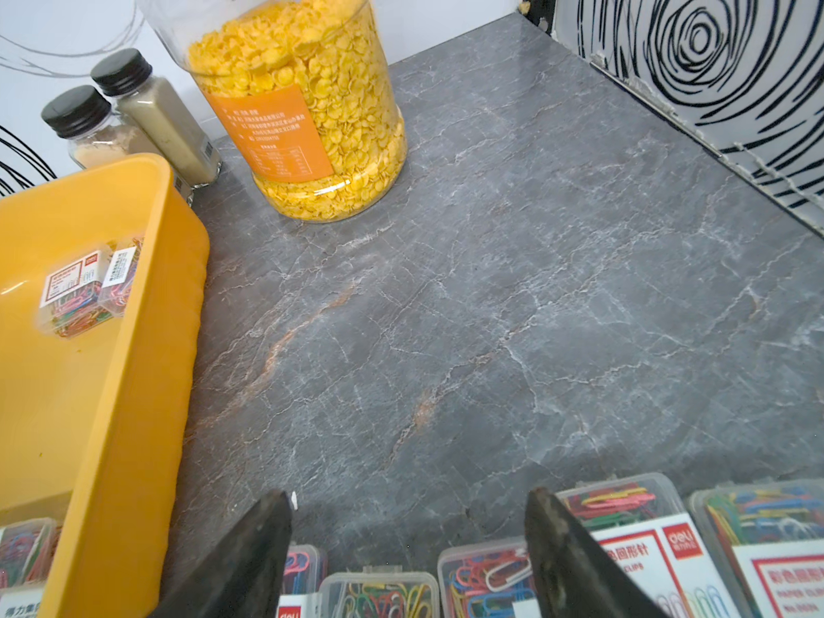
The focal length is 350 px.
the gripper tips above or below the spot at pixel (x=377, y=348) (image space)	below
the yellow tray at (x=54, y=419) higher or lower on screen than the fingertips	higher
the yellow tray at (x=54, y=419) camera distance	245mm
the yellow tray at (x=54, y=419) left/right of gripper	left
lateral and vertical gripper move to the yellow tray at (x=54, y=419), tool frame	251mm left and 87mm down
